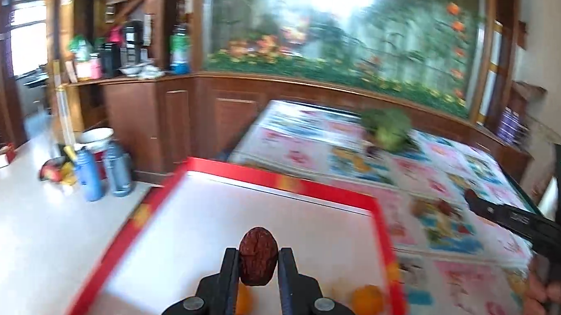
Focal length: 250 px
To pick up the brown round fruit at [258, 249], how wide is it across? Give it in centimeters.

About 1.7 centimeters

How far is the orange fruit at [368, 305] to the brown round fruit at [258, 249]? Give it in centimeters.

About 12.9 centimeters

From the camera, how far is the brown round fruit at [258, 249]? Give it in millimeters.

About 109 millimeters

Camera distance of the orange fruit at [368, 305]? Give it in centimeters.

About 17.6 centimeters

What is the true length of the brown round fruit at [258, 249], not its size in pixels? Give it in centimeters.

About 2.7 centimeters

